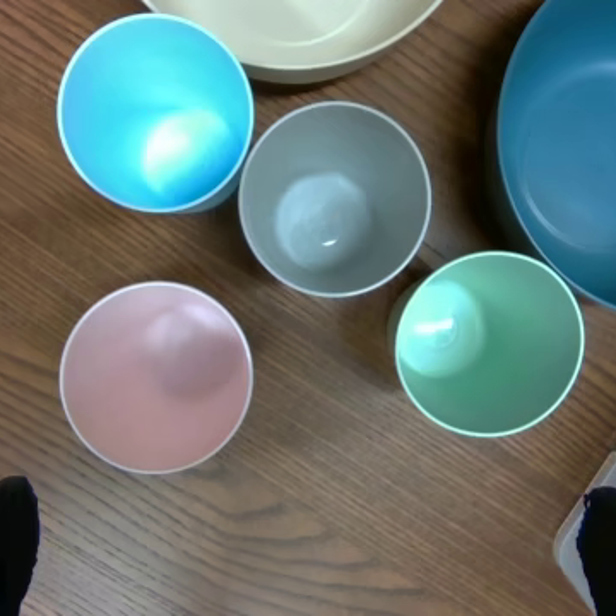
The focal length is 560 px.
Would the green cup @ column 485, row 325 remain out ahead of the end effector after it moves 10 centimetres forward? Answer yes or no. -> yes
How far forward is the pink cup @ column 158, row 373, measured from the fingertips along where the gripper points? -> Estimated 17.9 centimetres.
what depth is the light blue cup @ column 153, row 101 at -> 27.7 centimetres, roughly.
lateral delta fingertips to the light blue cup @ column 153, row 101 -> 8.1 centimetres to the left, roughly.
In the left-right direction, how far is the green cup @ column 485, row 325 from the fingers? -> 9.4 centimetres to the right, more or less.
